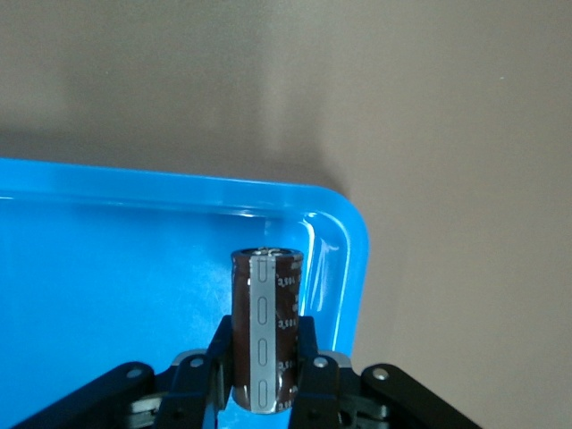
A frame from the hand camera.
<question>How far does the electrolytic capacitor seen at [266, 304] lie from the point of view of this shot? Measure in cm. A rough figure will do. Don't use digits.</question>
<answer>Thirteen centimetres</answer>
<question>How far is the point at [462, 368] away from the electrolytic capacitor seen at [266, 304]? Measure in cm. A rough figure will do. Don't use digits.</question>
<answer>Twenty-one centimetres</answer>
<question>Work out which of the point at [416, 252] and the point at [270, 47] is closer to the camera.</question>
<answer>The point at [270, 47]</answer>
<question>Pick the nearer of the point at [462, 368] and the point at [130, 120].</question>
<answer>The point at [130, 120]</answer>
<question>What distance separates the point at [51, 351] from the camera? Measure in cm. A rough figure will do. Don't use digits.</question>
<answer>Twenty centimetres</answer>
<question>What's the 3D distance the point at [496, 23] to the point at [253, 221]? Measure in cm. A rough figure will do. Don't use digits.</question>
<answer>Nineteen centimetres</answer>
<question>What is the direct line distance between the point at [270, 47] and the point at [51, 351]? Measure in cm. A rough figure will do. Don't use digits.</question>
<answer>Twenty-one centimetres</answer>
